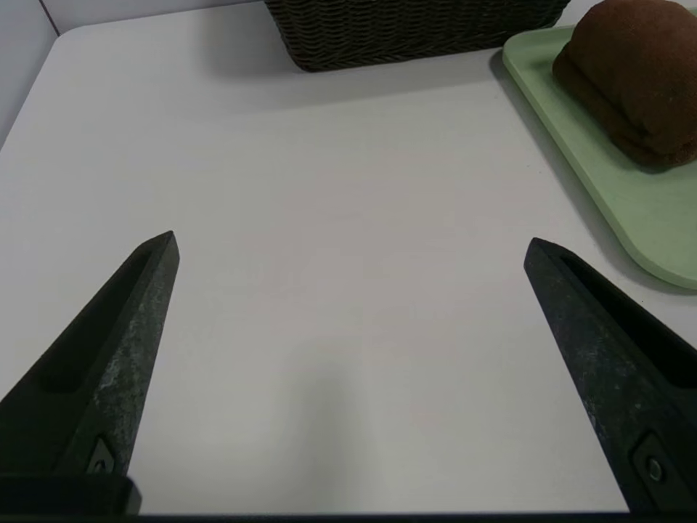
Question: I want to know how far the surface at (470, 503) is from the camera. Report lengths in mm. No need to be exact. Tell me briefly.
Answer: The depth of the surface at (470, 503) is 207 mm.

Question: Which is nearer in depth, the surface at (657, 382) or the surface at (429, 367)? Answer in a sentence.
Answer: Out of the surface at (657, 382) and the surface at (429, 367), closest to the camera is the surface at (657, 382).

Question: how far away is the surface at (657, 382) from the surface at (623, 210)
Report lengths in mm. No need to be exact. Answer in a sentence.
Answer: Taking depth into account, the surface at (623, 210) and the surface at (657, 382) are 252 mm apart.

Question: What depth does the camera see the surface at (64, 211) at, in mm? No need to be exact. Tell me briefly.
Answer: The depth of the surface at (64, 211) is 321 mm.

